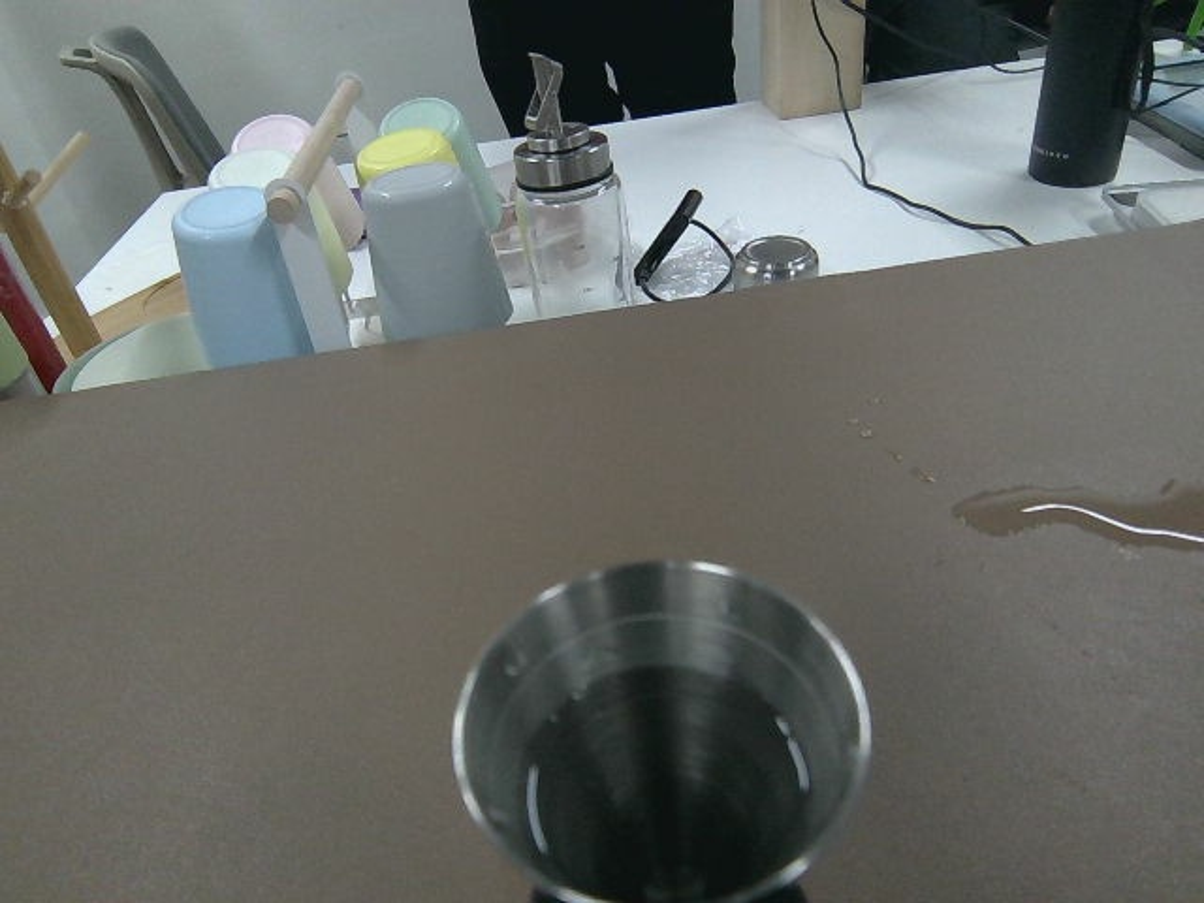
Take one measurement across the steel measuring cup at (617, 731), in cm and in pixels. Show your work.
Physical size ≈ 4.9 cm
Edge pixels: (452, 731), (871, 731)
Size in the image = 871 − 452 = 419 px
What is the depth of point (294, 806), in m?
0.23
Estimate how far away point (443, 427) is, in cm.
36.6
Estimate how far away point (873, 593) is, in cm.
26.5
